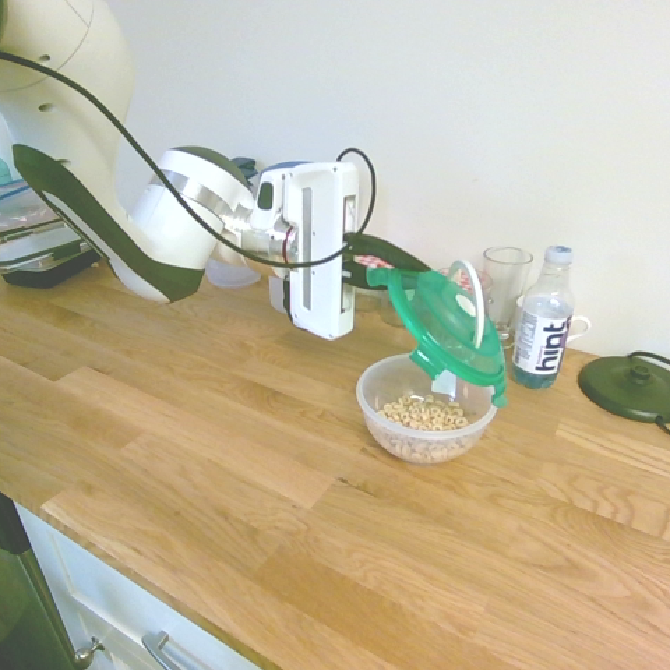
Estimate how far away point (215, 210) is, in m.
0.595
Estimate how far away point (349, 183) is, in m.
0.571
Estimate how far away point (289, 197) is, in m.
0.594
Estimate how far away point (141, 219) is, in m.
0.573
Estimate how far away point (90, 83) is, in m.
0.391
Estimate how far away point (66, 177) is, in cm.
42.7
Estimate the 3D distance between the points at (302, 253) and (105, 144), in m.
0.243
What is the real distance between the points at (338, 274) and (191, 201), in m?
0.175
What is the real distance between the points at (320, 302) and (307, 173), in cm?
14.3
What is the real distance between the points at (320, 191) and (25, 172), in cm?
27.2
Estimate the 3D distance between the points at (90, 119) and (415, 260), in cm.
31.3
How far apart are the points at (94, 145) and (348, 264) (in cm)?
27.1
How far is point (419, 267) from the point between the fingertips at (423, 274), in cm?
1.4
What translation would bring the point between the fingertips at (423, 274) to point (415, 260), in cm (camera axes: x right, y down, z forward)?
-0.8, -1.4, 0.1
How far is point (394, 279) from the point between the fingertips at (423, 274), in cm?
3.1
